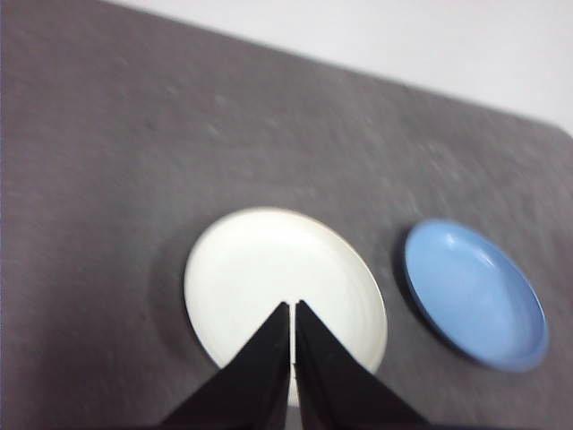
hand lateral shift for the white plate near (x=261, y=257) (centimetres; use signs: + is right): -3.4
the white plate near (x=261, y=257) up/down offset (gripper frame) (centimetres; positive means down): 12.0
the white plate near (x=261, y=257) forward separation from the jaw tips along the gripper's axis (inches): 11.0
